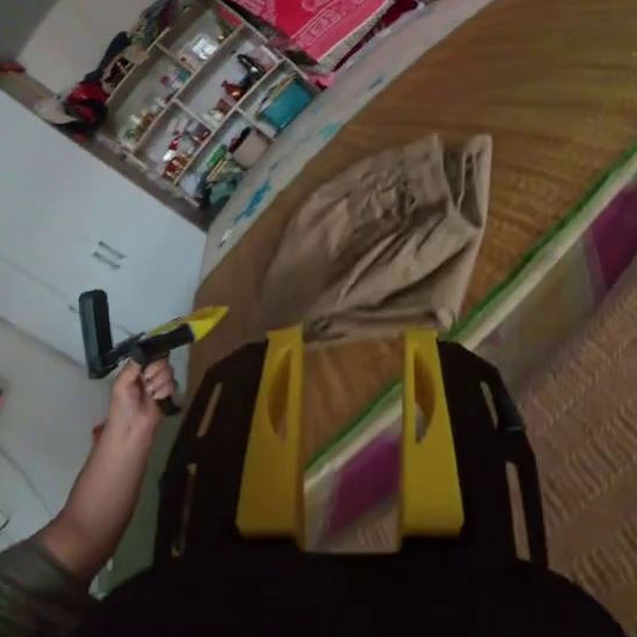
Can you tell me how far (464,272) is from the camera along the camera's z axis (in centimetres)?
35.3

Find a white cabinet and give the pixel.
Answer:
(47, 214)

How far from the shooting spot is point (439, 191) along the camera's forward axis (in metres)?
0.463

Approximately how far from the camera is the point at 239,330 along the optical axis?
779mm

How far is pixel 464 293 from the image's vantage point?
348 mm

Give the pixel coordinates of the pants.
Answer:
[391,240]

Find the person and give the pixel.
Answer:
(0,615)

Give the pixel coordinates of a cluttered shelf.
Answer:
(200, 97)
